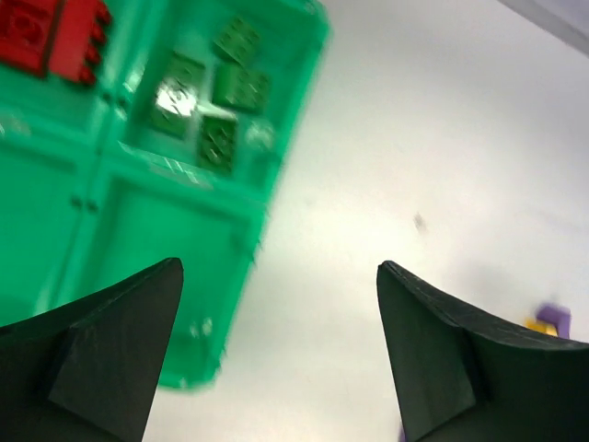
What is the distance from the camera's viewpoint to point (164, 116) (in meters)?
0.295

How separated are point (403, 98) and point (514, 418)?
1.169 feet

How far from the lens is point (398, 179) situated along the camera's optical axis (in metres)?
0.379

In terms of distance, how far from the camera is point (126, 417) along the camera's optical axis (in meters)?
0.101

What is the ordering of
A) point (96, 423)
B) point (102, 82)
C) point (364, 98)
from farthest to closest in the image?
1. point (364, 98)
2. point (102, 82)
3. point (96, 423)

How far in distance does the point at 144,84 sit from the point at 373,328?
1.060 ft

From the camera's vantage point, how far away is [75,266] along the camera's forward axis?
230mm

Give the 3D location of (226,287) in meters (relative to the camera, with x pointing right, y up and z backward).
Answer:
(-0.048, -0.046, -0.270)

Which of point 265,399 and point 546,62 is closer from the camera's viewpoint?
point 265,399

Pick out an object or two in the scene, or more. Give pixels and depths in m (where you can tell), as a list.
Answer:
- tray (175, 239): 0.317 m
- yellow lego (537, 325)

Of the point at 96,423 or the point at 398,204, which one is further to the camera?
the point at 398,204

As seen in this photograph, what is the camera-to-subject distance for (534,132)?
42.3 cm

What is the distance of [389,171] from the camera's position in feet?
1.231

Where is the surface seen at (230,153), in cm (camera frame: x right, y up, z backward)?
(-5.1, 6.2, -30.4)

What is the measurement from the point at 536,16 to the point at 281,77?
1.043 feet

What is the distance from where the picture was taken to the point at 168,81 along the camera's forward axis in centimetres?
29.1

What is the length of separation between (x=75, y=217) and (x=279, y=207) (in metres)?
0.174

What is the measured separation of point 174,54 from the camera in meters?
0.289
